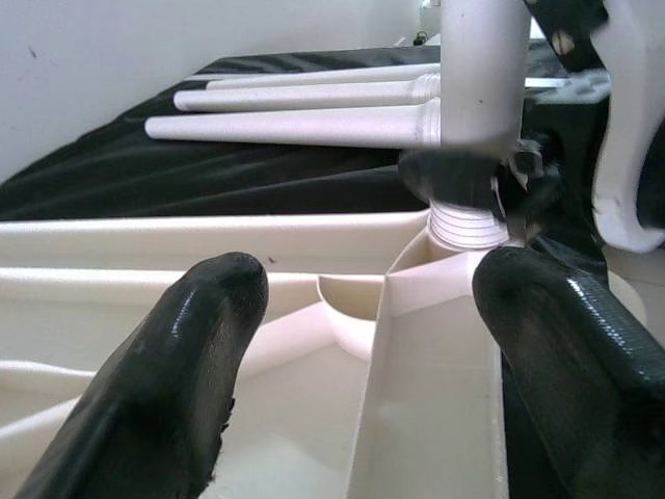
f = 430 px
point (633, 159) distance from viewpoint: 13 centimeters
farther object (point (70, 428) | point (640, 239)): Point (640, 239)
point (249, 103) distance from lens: 57 centimeters
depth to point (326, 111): 48 centimeters
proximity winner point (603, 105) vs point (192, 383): Point (192, 383)
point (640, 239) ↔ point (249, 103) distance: 51 centimeters
